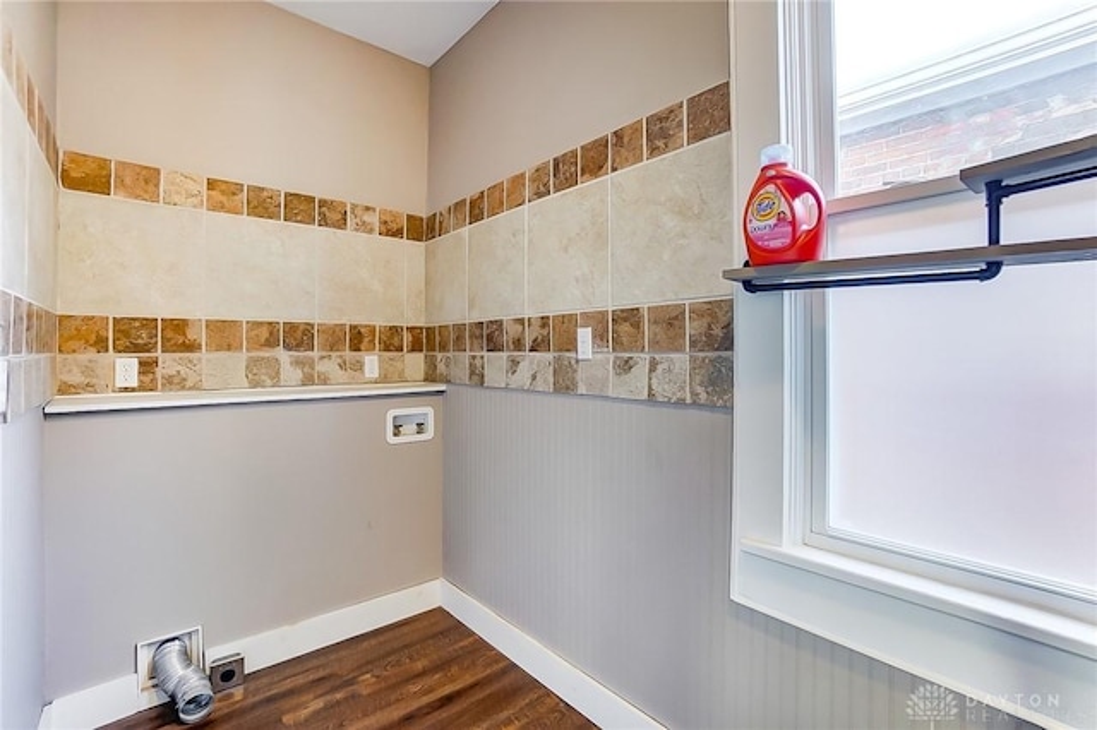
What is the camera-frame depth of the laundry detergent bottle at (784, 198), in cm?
90.9
